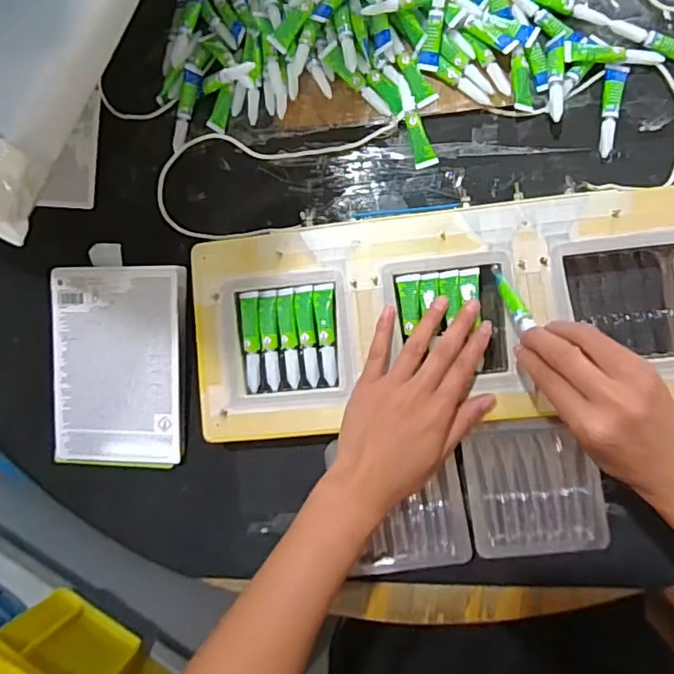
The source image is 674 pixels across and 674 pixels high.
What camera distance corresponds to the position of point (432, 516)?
46.6 cm

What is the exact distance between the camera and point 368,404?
423 millimetres

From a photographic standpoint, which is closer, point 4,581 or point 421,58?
point 421,58

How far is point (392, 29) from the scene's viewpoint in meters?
0.45

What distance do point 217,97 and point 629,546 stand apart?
534 mm

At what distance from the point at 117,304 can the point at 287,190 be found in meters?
0.18

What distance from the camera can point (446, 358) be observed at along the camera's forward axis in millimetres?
412

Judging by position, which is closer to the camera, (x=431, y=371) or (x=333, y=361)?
(x=431, y=371)

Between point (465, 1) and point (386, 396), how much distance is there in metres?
0.34

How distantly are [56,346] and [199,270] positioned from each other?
14.9cm

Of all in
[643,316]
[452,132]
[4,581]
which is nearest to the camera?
[643,316]

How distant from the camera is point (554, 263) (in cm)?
42.5

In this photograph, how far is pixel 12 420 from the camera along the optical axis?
53.3 cm

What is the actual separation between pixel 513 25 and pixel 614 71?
96 millimetres

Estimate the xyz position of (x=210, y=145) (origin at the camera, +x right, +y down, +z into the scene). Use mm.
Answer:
(-119, -185, 503)

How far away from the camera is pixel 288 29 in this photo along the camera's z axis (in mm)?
455

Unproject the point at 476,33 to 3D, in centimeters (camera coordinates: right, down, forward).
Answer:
(12.3, -26.8, 44.3)

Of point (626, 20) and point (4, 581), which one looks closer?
point (626, 20)

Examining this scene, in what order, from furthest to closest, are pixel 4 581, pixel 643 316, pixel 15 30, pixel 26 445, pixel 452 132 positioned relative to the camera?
pixel 4 581
pixel 26 445
pixel 452 132
pixel 643 316
pixel 15 30

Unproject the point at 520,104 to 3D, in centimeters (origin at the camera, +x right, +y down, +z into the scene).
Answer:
(15.9, -20.1, 44.1)

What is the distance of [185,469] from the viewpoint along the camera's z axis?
20.35 inches

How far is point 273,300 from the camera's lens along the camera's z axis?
1.522ft

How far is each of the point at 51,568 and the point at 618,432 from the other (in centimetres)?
78.0
